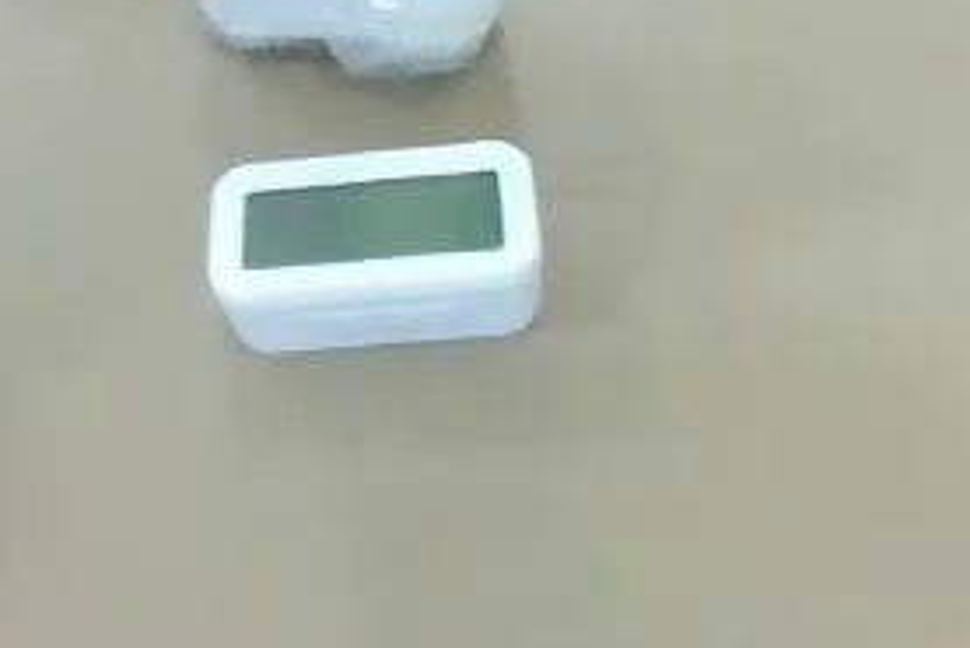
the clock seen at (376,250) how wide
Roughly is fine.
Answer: Probably around 8 cm.
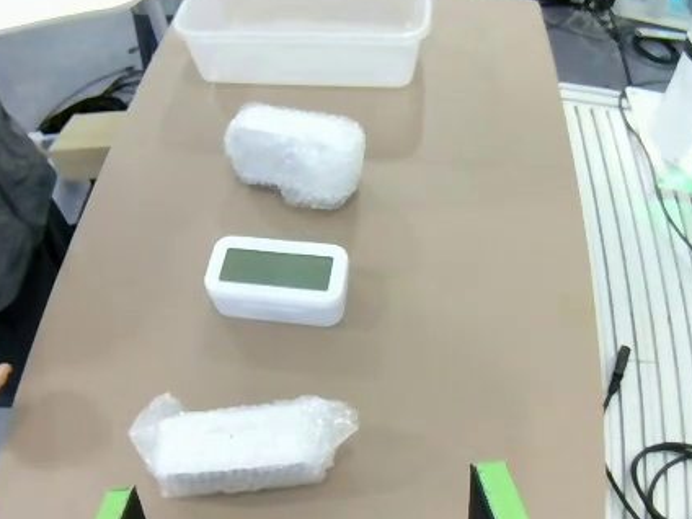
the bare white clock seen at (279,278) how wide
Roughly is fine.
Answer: Probably around 8 cm.
